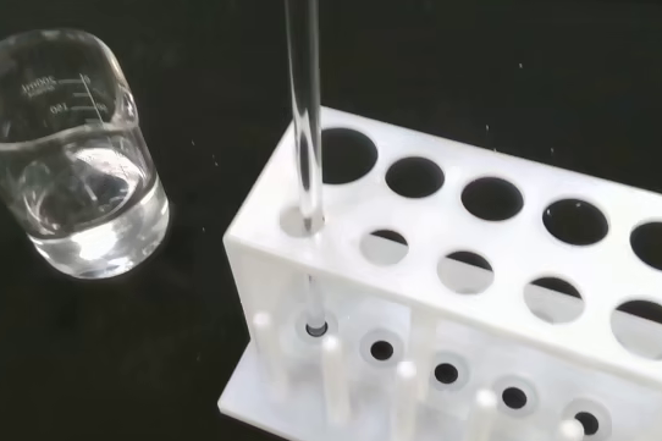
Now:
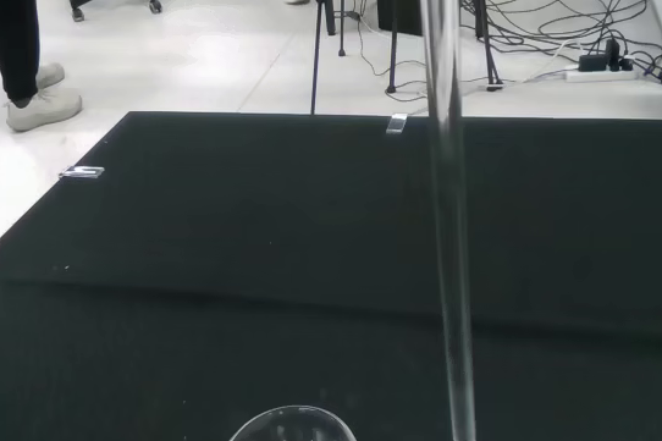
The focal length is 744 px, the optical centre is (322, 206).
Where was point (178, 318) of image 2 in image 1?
out of view
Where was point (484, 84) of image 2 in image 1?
out of view
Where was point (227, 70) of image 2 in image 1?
out of view
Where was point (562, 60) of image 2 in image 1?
out of view
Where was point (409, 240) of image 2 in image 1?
out of view
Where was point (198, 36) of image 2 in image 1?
out of view
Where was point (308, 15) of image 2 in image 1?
out of view
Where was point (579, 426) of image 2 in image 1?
[416, 72]
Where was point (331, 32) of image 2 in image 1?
out of view
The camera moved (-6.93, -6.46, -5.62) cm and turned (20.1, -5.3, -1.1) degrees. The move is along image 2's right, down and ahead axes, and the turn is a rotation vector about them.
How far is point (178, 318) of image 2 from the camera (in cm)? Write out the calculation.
In image 1: out of view, so can't triangulate
Depth ≈ 60.1 cm
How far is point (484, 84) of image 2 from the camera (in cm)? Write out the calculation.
In image 1: out of view, so can't triangulate
Depth ≈ 260.7 cm
